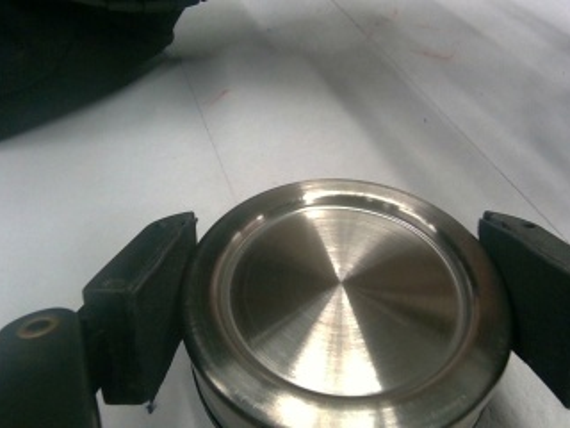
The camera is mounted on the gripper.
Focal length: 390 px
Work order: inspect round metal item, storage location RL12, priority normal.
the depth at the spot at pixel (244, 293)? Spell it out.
Eight centimetres.
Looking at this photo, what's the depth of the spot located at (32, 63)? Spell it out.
Seventeen centimetres.
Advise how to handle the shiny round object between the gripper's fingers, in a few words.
Grip firmly by its sides
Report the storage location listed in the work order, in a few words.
RL12
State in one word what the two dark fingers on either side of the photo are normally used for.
gripping
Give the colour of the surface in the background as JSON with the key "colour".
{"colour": "white"}
